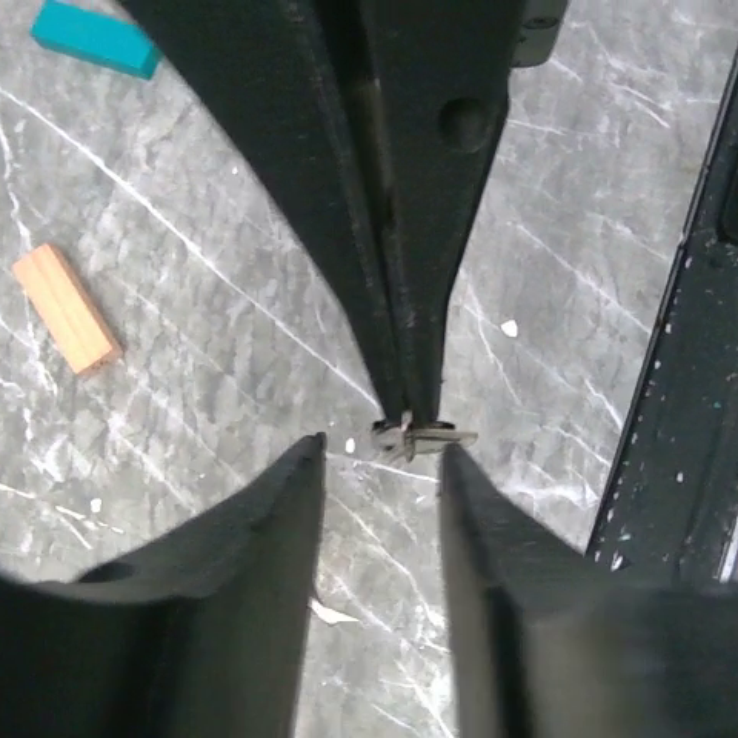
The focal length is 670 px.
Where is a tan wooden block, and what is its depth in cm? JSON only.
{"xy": [42, 269], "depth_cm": 36.6}
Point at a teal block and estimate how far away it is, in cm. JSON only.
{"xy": [73, 31], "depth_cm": 38.8}
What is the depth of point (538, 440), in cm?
35.1
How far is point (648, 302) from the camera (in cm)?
35.8
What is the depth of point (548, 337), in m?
0.359
